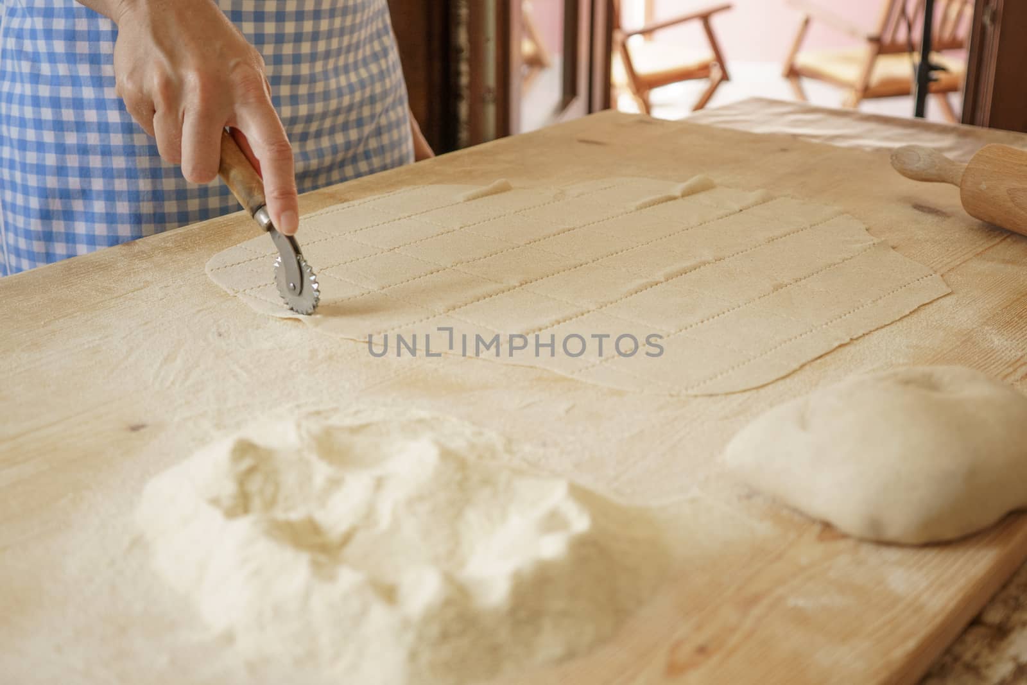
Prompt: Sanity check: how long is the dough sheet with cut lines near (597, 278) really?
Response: approx. 542 millimetres

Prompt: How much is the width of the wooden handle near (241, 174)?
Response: approx. 21 millimetres

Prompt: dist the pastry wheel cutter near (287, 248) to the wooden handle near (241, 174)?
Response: approx. 58 millimetres

